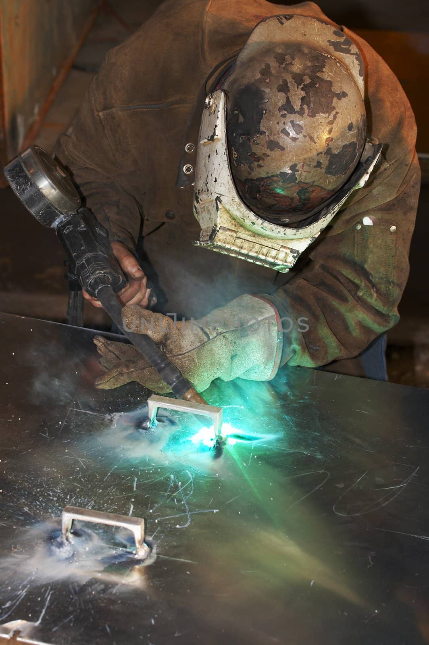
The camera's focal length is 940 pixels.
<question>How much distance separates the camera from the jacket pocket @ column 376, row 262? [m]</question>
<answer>around 1.388 meters</answer>
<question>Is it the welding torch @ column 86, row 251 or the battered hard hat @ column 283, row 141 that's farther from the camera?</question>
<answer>the welding torch</answer>
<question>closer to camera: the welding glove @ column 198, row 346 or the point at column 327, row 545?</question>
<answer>the point at column 327, row 545</answer>
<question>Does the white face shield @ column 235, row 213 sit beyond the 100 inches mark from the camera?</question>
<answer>no</answer>
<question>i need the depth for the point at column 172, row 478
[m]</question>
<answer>around 1.106 meters</answer>
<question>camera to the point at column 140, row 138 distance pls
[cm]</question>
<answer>around 145.5 centimeters</answer>
